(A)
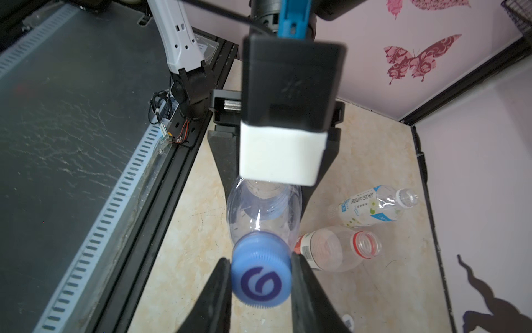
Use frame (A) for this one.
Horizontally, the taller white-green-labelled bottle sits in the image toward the right.
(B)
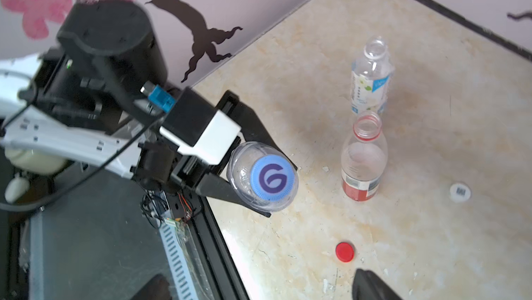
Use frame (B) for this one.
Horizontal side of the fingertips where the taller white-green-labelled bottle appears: right
